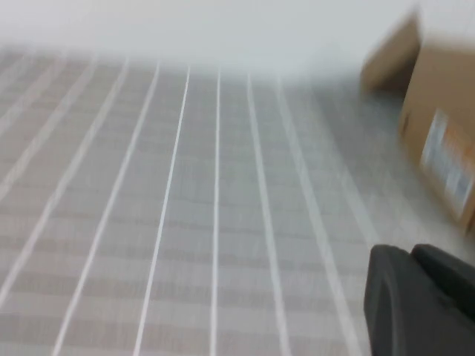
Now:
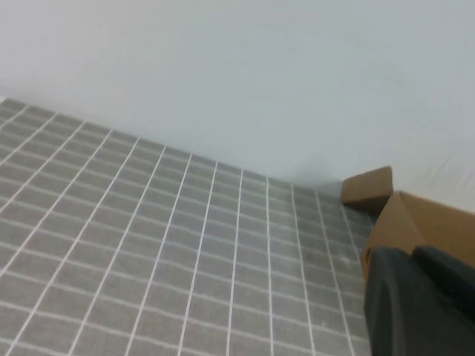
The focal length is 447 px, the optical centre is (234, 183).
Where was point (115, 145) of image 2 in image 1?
[104, 76]
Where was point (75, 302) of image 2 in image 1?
[87, 208]
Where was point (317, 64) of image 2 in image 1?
out of view
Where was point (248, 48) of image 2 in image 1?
out of view
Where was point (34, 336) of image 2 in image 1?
[45, 243]
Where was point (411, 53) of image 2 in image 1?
out of view
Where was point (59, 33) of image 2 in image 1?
out of view
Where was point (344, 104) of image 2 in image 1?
out of view
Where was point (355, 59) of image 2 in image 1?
out of view
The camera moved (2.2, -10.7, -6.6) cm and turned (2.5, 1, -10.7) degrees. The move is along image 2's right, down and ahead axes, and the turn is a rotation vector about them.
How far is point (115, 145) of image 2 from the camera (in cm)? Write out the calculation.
Same point in image 1: (104, 76)
Lens distortion: small
Without the rotation = (104, 76) rotated by (-2.5, -1, 10.7) degrees = (117, 73)
Disparity in y = 73 - 145 = -72 px
Pixels from centre = 73 - 183 = -110 px
Depth = (focal length * move down - pixels from centre * move ahead) / disparity = (447 * (-10.7) - (-110) * (-6.6)) / (-72) = (-4782.9 - 726) / (-72) = -5508.9 / (-72) = 76.5 cm
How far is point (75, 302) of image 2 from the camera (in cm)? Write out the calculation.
Same point in image 1: (87, 208)
Lens distortion: small
Without the rotation = (87, 208) rotated by (-2.5, -1, 10.7) degrees = (74, 199)
Disparity in y = 199 - 302 = -103 px
Pixels from centre = 199 - 183 = 16 px
Depth = (focal length * move down - pixels from centre * move ahead) / disparity = (447 * (-10.7) - 16 * (-6.6)) / (-103) = (-4782.9 - (-105.6)) / (-103) = -4677.3 / (-103) = 45.4 cm
